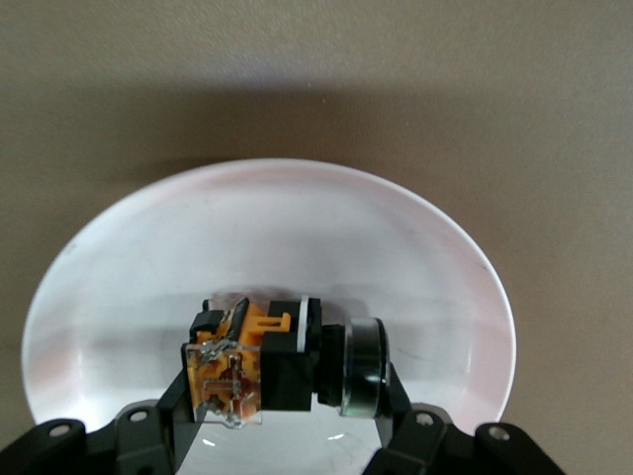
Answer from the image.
the surface at (345, 184) z-depth (inches) = 5.0
the surface at (226, 56) depth from viewpoint (inches) = 4.7
distance from camera to the surface at (236, 133) (inches) = 5.1
camera-to-surface at (50, 195) distance (inches) = 5.2
estimated depth of the surface at (481, 124) (inches) = 5.3
camera range to the surface at (483, 243) (inches) = 6.0
estimated depth of the surface at (488, 300) (inches) = 5.7
the surface at (488, 300) to the surface at (483, 243) dist (inches) = 0.9
